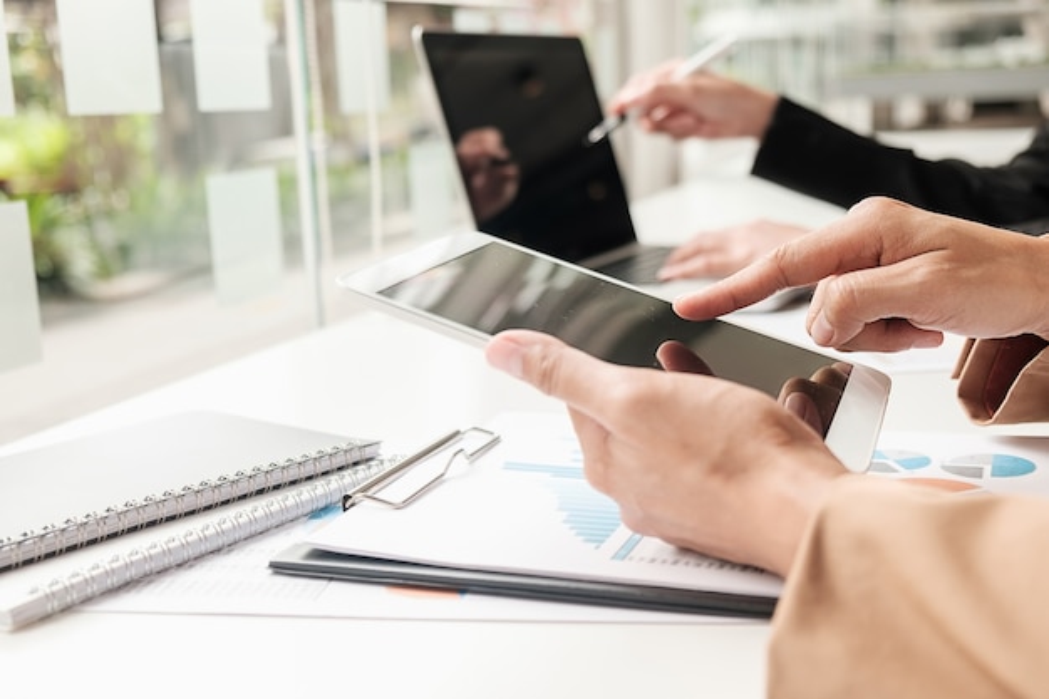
> Can you see whether the white stylus pen at [676, 76] or the metal clipboard clip at [419, 458] is farther from the camera?
A) the white stylus pen B) the metal clipboard clip
A
> What's the overall length of the tablet at [610, 327]?
A) 240 mm B) 127 mm
A
> Determine whether the laptop at [543, 155] or the tablet at [610, 327] is closer to the camera.
A) the tablet B) the laptop
A
> The clipboard at [501, 574] — depth?
A) 663 mm B) 412 mm C) 256 mm D) 1066 mm
A
